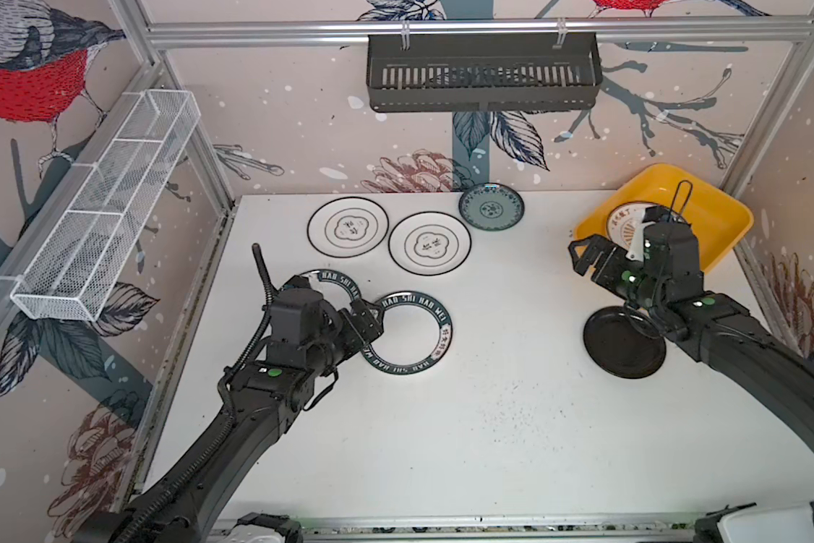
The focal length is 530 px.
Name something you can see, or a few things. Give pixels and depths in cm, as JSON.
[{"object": "black hanging wire basket", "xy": [406, 73], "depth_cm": 95.2}, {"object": "small teal patterned plate", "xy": [486, 206], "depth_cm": 121.2}, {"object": "black round plate", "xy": [620, 339], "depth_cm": 96.8}, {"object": "white plate black rings", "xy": [338, 227], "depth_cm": 117.1}]
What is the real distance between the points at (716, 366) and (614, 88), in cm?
65.4
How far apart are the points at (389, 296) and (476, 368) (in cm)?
22.3
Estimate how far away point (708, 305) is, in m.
0.629
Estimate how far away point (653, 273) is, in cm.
68.1
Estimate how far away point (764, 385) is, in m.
0.529
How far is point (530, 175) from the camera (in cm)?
123.3
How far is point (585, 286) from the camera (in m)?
1.084
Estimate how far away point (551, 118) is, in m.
1.122
